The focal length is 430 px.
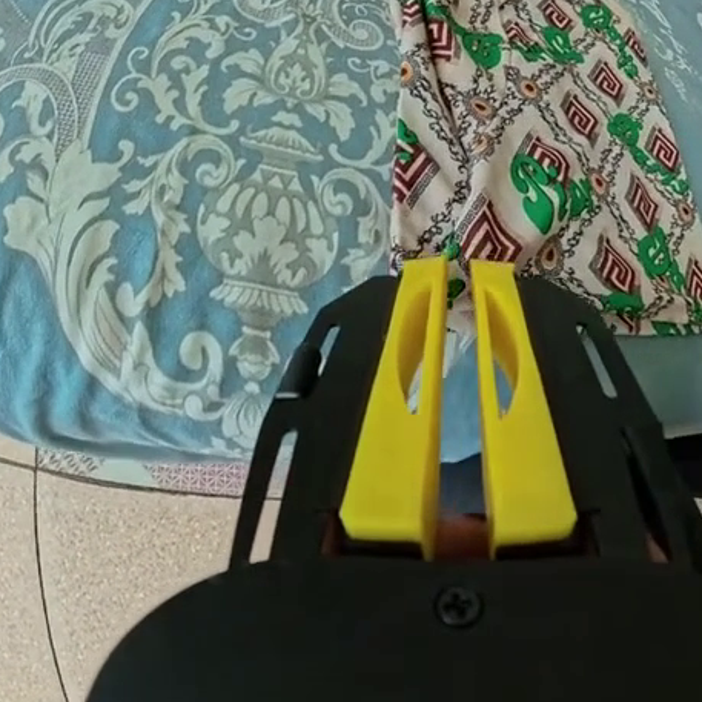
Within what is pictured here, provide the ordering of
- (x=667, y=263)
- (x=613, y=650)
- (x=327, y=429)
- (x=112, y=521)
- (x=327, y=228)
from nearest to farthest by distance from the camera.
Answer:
(x=613, y=650)
(x=327, y=429)
(x=327, y=228)
(x=667, y=263)
(x=112, y=521)

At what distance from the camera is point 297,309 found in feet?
0.70

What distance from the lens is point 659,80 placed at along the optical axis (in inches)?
13.91

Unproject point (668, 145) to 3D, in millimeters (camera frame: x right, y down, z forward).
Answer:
(306, -198, 312)

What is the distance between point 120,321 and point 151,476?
604mm

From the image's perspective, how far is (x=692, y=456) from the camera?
0.47 meters

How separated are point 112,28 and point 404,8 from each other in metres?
0.21

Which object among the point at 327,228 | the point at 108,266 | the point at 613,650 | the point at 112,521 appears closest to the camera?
the point at 613,650

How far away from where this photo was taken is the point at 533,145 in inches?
9.86

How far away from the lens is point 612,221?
26.4 centimetres

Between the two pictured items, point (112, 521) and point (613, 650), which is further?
point (112, 521)

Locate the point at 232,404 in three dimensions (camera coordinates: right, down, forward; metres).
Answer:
(-0.056, 0.026, 0.204)

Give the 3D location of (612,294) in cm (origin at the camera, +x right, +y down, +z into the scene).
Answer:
(17.3, -3.5, 25.1)

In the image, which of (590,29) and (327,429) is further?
(590,29)

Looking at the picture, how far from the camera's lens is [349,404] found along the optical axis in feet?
0.28

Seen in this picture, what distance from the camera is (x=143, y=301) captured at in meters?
0.20

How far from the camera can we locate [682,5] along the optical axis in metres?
0.45

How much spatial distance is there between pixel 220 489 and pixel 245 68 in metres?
0.65

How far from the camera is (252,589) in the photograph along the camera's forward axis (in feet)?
0.19

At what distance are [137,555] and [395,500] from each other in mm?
803

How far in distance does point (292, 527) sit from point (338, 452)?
1.6cm

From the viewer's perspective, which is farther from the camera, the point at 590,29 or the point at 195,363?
the point at 590,29
